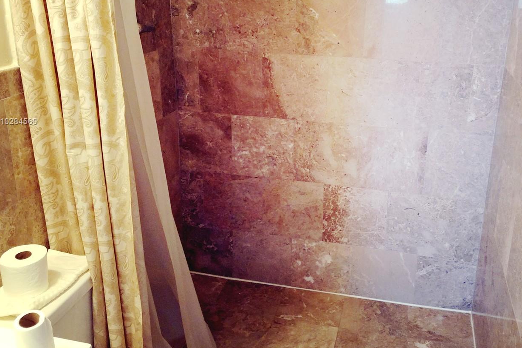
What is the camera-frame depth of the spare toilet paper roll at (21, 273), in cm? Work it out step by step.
Edge pixels: (24, 244), (24, 295)
True size across the line of sight ~ 14.3 cm
Size in the image = 295 - 244 = 51 px
Focal length ~ 510 px
Depth = focal length * true size / size in the image = 510 * 14.3 / 51 = 143.0 cm
